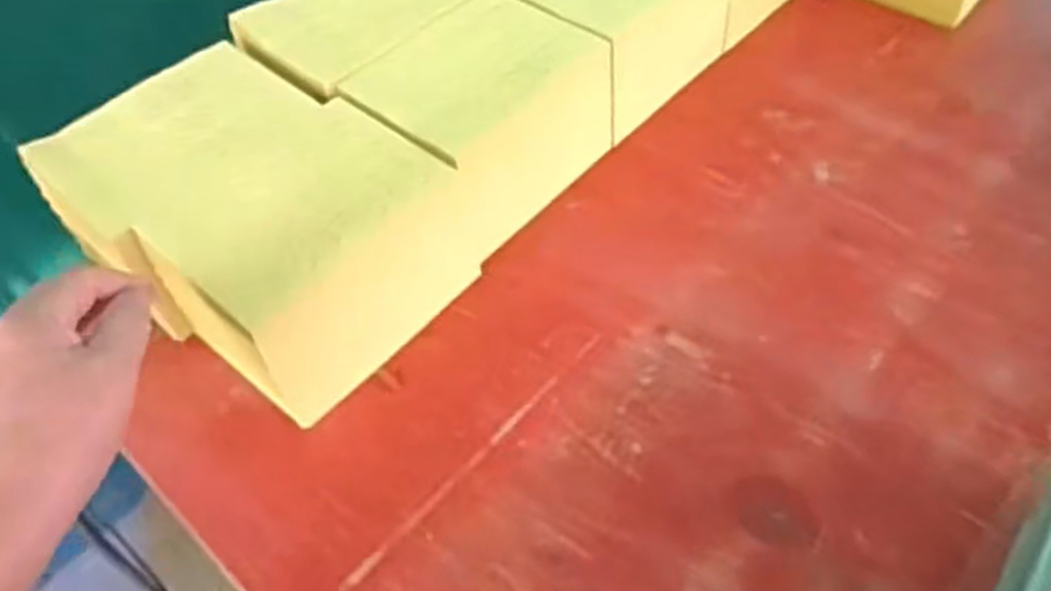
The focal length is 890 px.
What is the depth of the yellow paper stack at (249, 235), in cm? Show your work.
Edges: (141, 81), (403, 346)
True size: about 24.9 cm
Size in the image = sqrt((403 - 141)^2 + (346 - 81)^2) = 373 px
Depth = focal length * true size / size in the image = 890 * 24.9 / 373 = 59.4 cm
